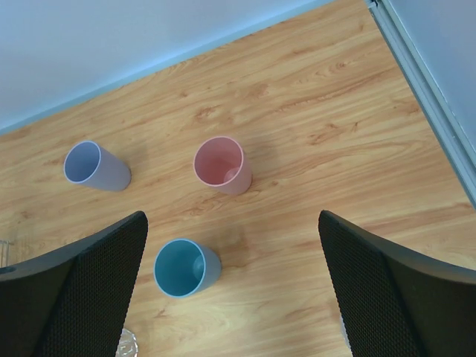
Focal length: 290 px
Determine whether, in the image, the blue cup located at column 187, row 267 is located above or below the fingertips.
below
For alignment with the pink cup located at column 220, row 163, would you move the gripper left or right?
left
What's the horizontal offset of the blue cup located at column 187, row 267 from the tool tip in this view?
7.6 centimetres left
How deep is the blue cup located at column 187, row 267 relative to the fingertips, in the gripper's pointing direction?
11.3 centimetres
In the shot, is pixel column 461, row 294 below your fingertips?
yes
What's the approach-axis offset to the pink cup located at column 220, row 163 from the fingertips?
25.5 centimetres
